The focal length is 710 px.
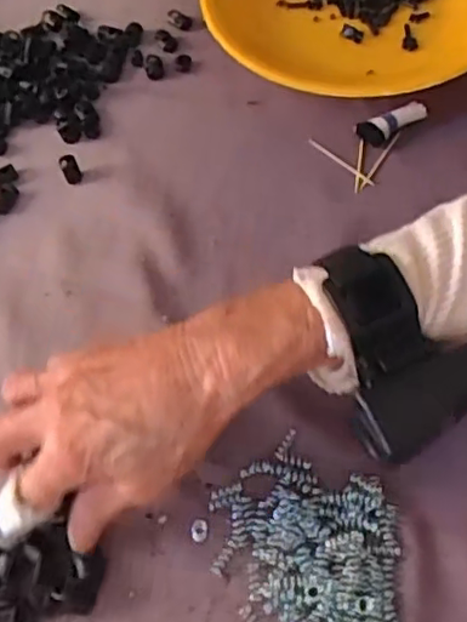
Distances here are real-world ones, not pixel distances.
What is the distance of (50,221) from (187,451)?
0.217 m

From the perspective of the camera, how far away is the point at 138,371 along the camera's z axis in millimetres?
328

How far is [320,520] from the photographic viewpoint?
36.8 centimetres

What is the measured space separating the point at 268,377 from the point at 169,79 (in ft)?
0.996

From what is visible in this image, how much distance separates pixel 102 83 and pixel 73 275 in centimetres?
17.3

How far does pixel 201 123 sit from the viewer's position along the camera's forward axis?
1.664ft

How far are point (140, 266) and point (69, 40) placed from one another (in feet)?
0.747

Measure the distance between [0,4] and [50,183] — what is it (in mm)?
213

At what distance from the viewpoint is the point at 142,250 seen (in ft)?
1.494

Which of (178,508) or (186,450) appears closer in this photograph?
(186,450)

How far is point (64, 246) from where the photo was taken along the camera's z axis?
0.466 meters

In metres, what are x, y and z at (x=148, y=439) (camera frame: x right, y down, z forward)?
(-0.036, 0.054, 0.323)

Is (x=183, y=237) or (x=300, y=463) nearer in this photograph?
(x=300, y=463)

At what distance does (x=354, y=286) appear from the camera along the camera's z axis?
0.318m

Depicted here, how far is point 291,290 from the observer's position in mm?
341

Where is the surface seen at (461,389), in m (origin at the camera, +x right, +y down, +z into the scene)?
(0.108, 0.036, 0.339)

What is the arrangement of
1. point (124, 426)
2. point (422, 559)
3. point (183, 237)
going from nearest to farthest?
point (124, 426)
point (422, 559)
point (183, 237)

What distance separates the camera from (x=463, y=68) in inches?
18.10

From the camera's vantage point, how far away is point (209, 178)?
484 mm

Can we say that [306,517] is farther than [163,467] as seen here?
Yes

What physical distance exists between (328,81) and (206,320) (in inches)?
8.76

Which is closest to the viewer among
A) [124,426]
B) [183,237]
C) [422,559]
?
[124,426]

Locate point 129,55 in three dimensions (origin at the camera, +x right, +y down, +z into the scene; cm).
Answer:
(-8.3, -20.3, 54.1)
